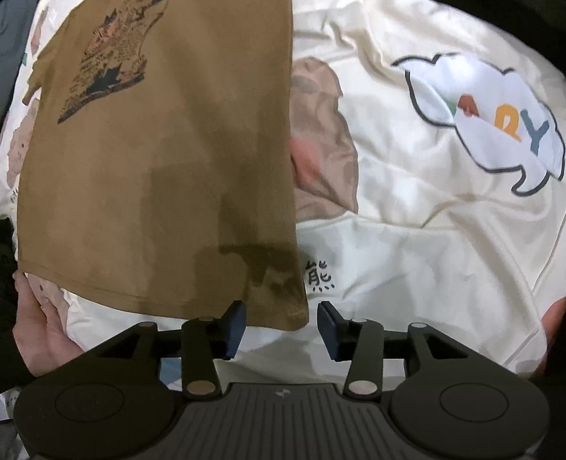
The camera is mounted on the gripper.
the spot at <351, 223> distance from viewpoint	0.193 m
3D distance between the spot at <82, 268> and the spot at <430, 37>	0.445 m
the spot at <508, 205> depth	0.147 m
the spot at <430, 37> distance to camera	0.166 m
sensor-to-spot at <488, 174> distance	0.158 m
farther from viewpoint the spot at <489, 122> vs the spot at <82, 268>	the spot at <82, 268>
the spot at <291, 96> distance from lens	0.202 m
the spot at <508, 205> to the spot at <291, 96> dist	0.186 m
